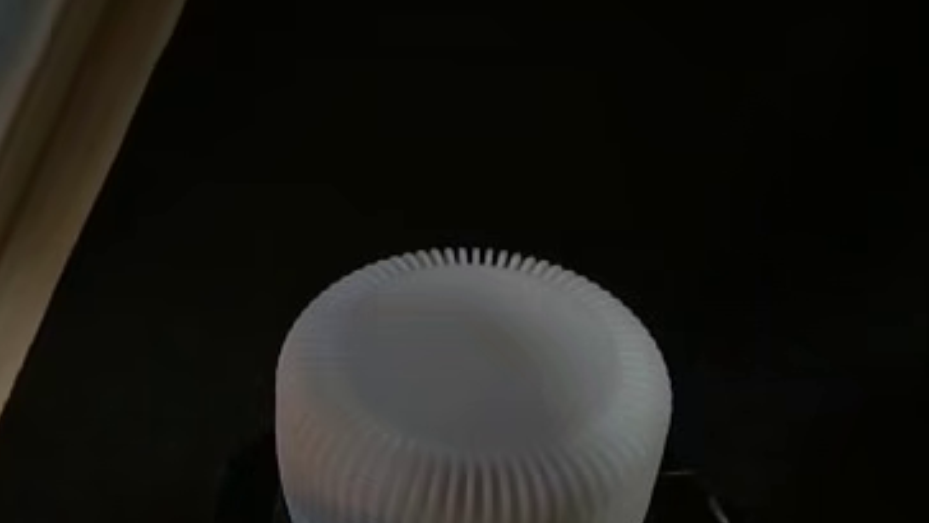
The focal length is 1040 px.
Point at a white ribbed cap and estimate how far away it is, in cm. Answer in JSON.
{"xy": [475, 401], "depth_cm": 7.0}
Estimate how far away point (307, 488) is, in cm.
7.1
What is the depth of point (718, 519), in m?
0.077
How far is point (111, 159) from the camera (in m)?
0.599
